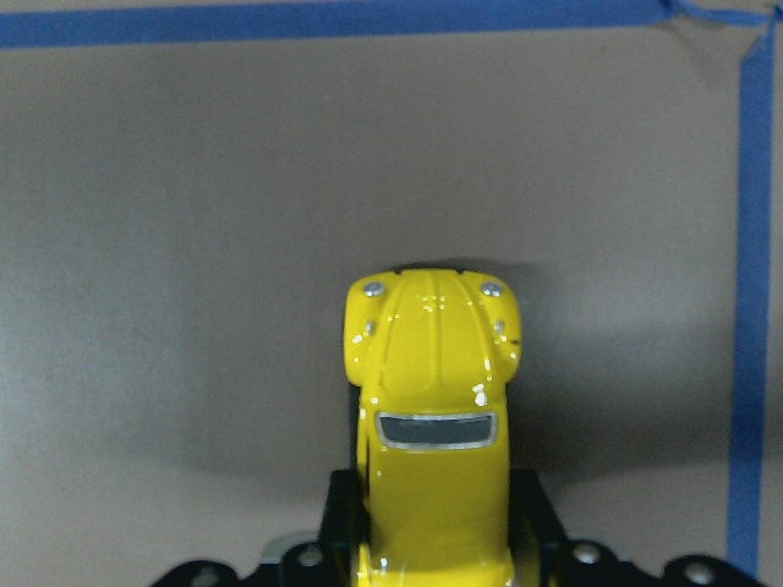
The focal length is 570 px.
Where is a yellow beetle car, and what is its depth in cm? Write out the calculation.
Location: (433, 335)
Edge pixels: (357, 428), (507, 428)
Size in pixels = 507 − 357 = 150 px
True size ≈ 3.8 cm
Depth = focal length × true size / size in pixels = 570 × 3.8 / 150 = 14.4 cm
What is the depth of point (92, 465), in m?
0.175
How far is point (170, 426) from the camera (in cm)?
17.4
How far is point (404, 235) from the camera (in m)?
0.168
